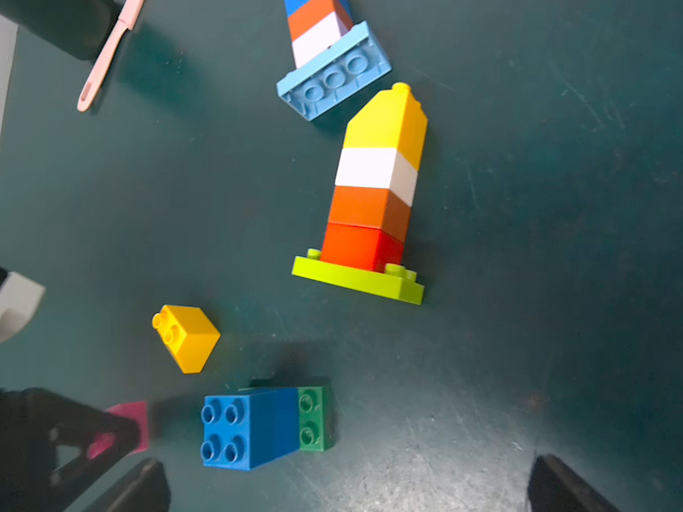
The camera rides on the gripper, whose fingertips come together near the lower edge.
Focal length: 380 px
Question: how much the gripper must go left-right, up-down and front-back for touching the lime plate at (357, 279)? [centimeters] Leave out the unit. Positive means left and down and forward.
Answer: [-0.8, -0.2, 10.0]

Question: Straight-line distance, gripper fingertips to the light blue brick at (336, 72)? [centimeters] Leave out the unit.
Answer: 21.1

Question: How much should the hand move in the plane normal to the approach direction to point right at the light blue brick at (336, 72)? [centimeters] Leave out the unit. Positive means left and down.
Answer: [0.3, -8.6]

